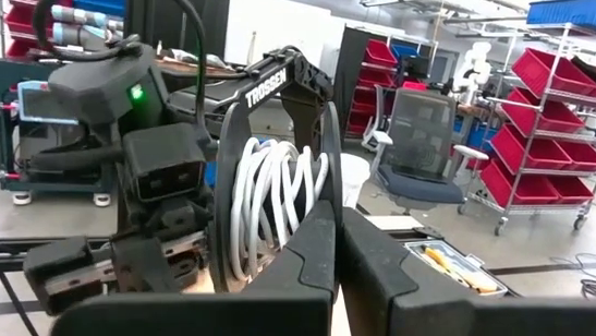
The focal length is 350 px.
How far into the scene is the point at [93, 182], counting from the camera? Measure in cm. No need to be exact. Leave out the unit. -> 235
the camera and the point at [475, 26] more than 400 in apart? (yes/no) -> no
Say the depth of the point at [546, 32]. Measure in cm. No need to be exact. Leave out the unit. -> 291
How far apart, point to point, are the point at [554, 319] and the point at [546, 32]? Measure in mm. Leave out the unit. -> 3739
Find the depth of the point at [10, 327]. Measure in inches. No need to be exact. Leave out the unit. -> 54
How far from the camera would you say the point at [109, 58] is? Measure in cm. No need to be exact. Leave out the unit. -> 27
